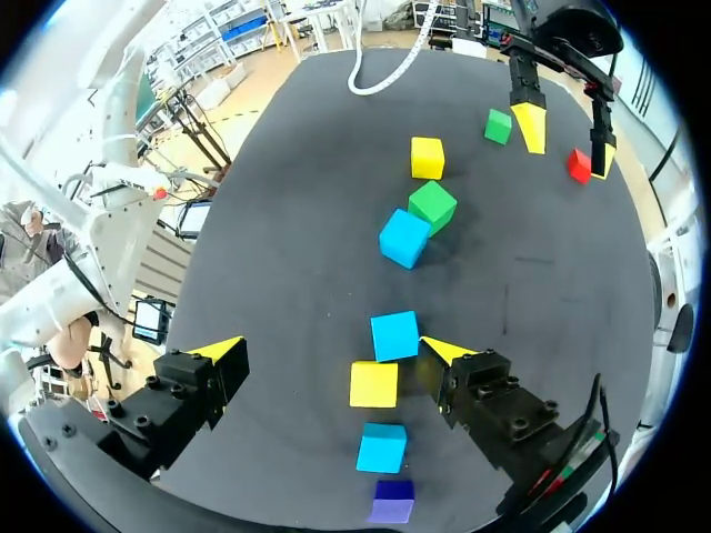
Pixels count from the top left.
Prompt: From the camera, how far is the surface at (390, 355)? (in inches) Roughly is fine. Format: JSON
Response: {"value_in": 5}

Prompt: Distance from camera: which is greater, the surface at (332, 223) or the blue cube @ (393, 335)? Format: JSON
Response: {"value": "surface at (332, 223)"}

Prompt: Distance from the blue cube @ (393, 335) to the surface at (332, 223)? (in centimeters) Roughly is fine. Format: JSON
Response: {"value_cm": 12}

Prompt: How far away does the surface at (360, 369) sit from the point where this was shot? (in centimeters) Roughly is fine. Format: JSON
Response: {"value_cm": 14}

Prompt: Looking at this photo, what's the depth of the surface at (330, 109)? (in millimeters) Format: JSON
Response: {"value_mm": 290}

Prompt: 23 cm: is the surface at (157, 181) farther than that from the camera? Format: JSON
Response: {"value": true}

